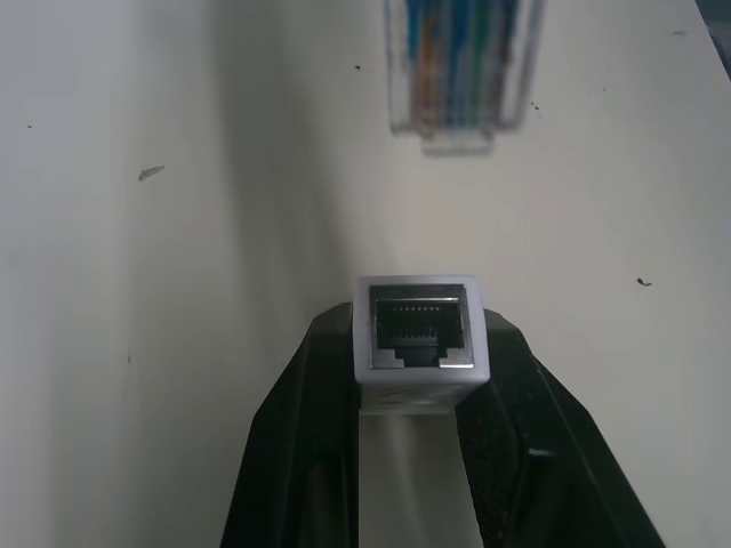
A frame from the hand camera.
Looking through the camera, the white coupler at column 416, row 339 is about 2.9in away.
Between the spot at pixel column 417, row 174 and the spot at pixel column 441, row 346, the object deeper in the scene is the spot at pixel column 417, row 174.
From the camera, the spot at pixel column 351, row 268 is more distant than the spot at pixel column 611, row 472 by 2.0in.
From the viewpoint of this photo, the spot at pixel column 119, row 106 is 4.8in away.
Straight-line distance, the spot at pixel column 119, row 106 to the spot at pixel column 351, row 268: 3.1in.
Measured in 3D, the distance from the spot at pixel column 316, row 329 to the spot at pixel column 441, row 346 is 0.9in.
By my estimate, the spot at pixel column 316, row 329 is 3.1in from the camera.
